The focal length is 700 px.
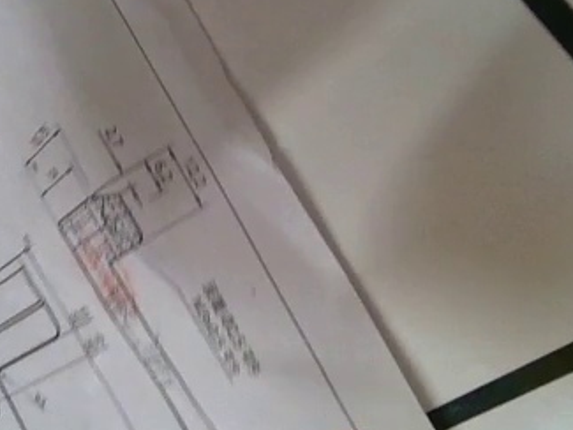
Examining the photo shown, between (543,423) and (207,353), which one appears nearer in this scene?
(543,423)

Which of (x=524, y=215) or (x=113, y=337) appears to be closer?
(x=524, y=215)

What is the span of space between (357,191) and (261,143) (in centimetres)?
1.8

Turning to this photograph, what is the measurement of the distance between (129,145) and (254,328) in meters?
0.042

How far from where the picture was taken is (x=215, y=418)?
0.138m

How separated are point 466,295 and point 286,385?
0.037 meters

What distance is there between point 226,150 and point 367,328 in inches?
1.52

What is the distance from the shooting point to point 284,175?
0.118 m

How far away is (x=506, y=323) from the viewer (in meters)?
0.110

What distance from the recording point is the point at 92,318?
14.5 cm

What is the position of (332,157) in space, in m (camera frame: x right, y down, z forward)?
(0.007, -0.009, 0.114)

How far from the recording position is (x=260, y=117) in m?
0.117

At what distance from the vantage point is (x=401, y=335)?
118 mm

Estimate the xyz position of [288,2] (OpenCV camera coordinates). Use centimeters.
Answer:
(0.0, -3.3, 11.0)

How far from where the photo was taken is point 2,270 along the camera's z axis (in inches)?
6.01

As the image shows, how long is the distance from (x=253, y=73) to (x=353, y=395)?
5.8 centimetres

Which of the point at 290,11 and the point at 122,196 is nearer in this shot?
the point at 290,11

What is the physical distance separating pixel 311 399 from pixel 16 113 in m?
0.082

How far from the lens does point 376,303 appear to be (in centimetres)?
11.8

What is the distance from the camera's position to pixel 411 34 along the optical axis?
0.105 metres

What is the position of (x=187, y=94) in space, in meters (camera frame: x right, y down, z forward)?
(-0.017, -0.021, 0.122)
